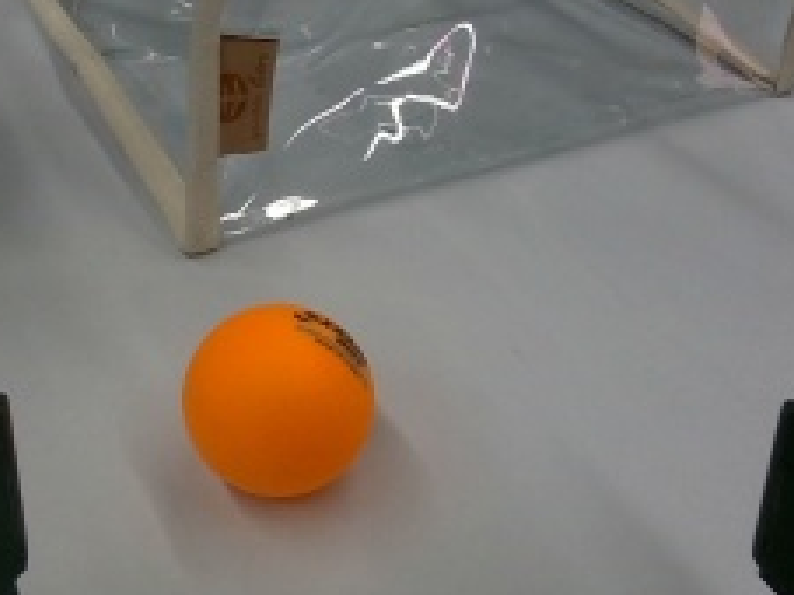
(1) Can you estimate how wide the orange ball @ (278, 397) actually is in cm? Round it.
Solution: 4 cm
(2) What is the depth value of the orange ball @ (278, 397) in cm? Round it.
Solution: 14 cm
